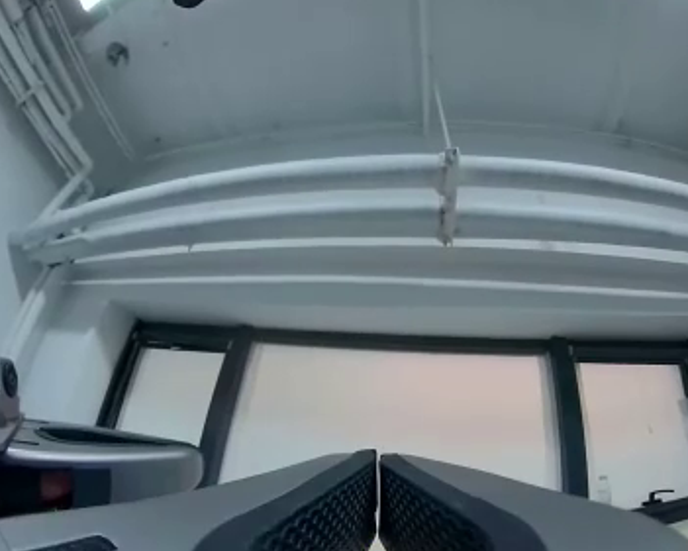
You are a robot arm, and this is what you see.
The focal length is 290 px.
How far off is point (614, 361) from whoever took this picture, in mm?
About 1108 mm.
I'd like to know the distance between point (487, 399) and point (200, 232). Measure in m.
Estimated: 1.549 m.
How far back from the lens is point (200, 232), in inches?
Its depth is about 52.5 in.
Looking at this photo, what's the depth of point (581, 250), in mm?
1070 mm from the camera.
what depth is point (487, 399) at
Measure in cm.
120.9 cm or so.
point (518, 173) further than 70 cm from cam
yes
